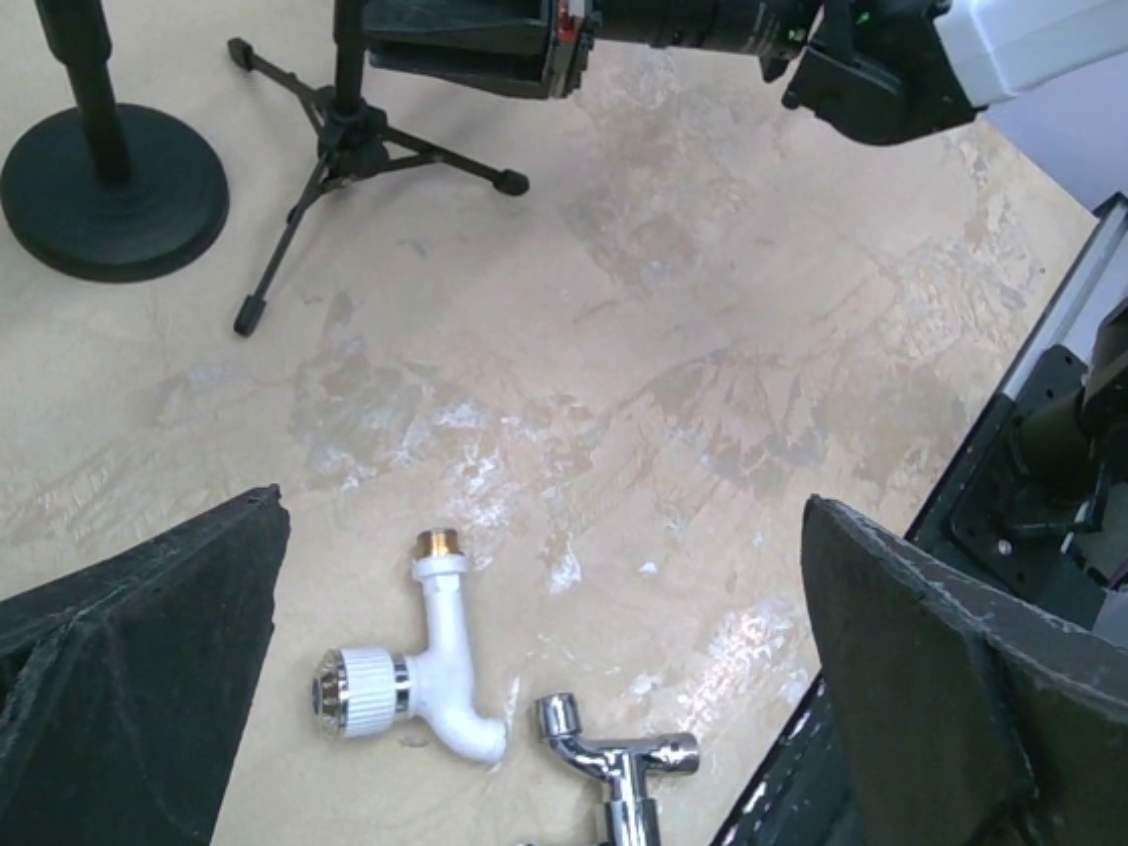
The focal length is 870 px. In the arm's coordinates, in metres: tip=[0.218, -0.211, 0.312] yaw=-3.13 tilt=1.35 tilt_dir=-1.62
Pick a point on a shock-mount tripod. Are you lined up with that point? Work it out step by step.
Shock-mount tripod: pixel (355, 135)
Where the gripper would land if lowered straight down: (399, 715)
Offset right in the picture ≈ -0.056 m
Offset up in the picture ≈ 0.283 m
Picture right, in the arm's axes = (cos(yaw), sin(yaw)) = (cos(-3.13), sin(-3.13)) = (-1.000, -0.012)
Picture up, in the arm's axes = (-sin(yaw), cos(yaw)) = (0.012, -1.000)
Move = offset right * picture right + offset up * picture up = -0.056 * (-1.000, -0.012) + 0.283 * (0.012, -1.000) = (0.059, -0.282) m
New position = tip + move = (0.218, -0.211) + (0.059, -0.282) = (0.277, -0.493) m
Length of the move = sqrt(0.059^2 + (-0.282)^2) = 0.288 m
Lined up (within 0.02 m)? 0.288 >= 0.02, so no
